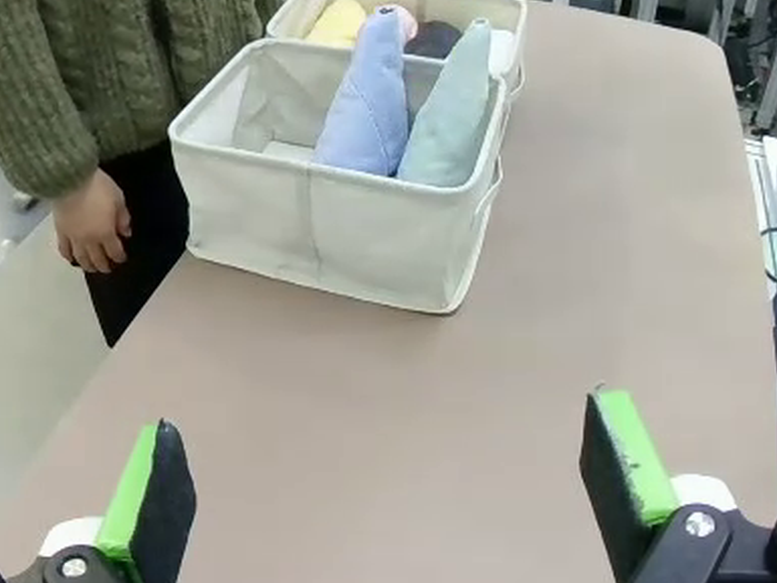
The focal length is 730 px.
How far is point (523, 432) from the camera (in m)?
0.559
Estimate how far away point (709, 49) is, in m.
1.069
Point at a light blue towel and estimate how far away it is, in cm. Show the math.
Position in the image: (366, 126)
Opposite edges: (343, 82), (406, 104)
Apparent size = √((406 − 343)² + (104 − 82)²) = 67 px
Real size ≈ 6.4 cm
Depth = focal length × real size / apparent size = 730 × 6.4 / 67 = 69.7 cm
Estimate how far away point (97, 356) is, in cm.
171.9
